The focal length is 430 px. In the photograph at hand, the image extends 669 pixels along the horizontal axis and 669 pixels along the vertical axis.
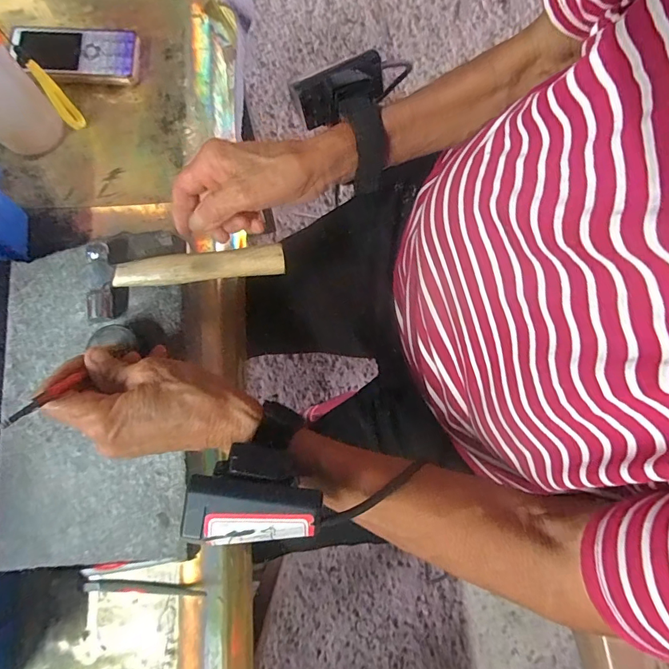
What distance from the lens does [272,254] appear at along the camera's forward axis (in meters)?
0.332

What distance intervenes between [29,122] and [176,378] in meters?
0.324

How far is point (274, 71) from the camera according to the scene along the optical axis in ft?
3.486

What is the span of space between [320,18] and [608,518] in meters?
1.282

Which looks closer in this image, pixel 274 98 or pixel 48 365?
pixel 48 365

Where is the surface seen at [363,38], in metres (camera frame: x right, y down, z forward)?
(0.072, -0.755, 1.090)

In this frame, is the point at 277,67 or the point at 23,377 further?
the point at 277,67

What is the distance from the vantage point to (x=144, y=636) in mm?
335

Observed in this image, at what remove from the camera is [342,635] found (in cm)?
81.0

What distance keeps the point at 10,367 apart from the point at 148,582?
199mm

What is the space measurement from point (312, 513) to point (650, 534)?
147 mm

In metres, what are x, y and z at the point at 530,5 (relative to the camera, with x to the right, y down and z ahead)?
(0.502, -0.846, 1.103)

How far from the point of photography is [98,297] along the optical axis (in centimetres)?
31.6

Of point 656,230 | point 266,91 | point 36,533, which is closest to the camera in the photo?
point 656,230

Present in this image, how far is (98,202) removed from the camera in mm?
411

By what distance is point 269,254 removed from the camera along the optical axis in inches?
13.07

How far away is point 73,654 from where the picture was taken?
0.331 metres

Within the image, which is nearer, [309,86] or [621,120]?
[621,120]

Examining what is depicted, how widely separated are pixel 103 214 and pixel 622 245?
16.42 inches

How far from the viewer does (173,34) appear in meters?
0.447

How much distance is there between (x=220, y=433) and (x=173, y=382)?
40 millimetres

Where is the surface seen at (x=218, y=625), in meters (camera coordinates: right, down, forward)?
(-0.094, 0.235, 0.347)

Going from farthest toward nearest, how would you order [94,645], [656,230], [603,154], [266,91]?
[266,91] > [94,645] > [603,154] > [656,230]
